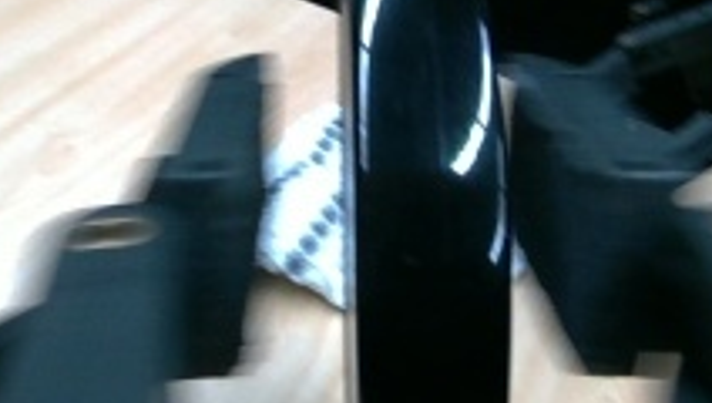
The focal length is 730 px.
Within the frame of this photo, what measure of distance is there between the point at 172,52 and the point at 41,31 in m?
0.09

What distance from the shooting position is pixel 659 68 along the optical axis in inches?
13.21

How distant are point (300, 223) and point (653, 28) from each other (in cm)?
18.8

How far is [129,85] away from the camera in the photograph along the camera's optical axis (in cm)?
44.3

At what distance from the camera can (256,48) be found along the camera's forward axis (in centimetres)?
49.4

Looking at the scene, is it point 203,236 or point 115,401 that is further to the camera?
point 203,236

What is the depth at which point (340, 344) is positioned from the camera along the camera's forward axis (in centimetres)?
33.7

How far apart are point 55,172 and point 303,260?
0.15 meters

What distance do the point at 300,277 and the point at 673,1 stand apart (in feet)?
0.71

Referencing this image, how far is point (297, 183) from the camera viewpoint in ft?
1.24

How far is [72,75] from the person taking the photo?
17.36 inches

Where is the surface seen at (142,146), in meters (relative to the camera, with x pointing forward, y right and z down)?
(0.406, -0.120, -0.031)

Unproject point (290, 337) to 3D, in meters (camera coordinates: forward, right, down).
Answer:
(0.334, -0.030, 0.060)

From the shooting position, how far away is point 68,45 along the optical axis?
463 millimetres

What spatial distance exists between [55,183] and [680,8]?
1.048 feet

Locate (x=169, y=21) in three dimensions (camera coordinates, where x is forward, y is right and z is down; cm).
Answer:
(50.2, -13.1, -12.7)

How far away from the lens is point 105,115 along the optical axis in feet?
1.38

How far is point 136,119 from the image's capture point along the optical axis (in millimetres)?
422

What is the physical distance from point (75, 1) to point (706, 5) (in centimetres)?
40.1
